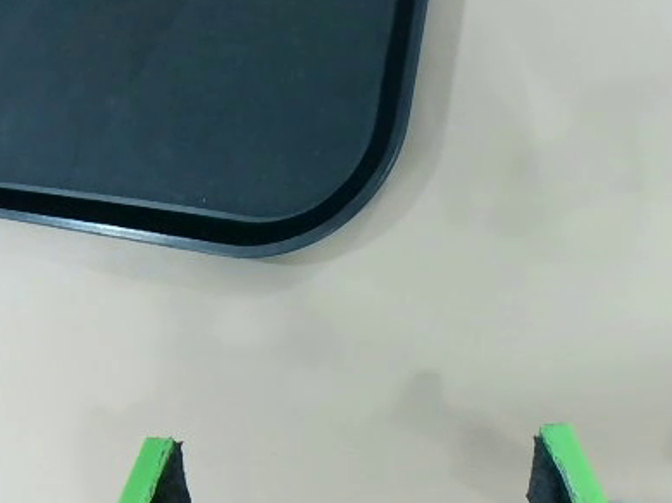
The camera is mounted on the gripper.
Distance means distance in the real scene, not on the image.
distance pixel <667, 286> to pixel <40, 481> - 0.28 m
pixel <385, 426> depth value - 0.22 m
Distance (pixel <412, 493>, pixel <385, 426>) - 0.03 m
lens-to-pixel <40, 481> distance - 0.26 m
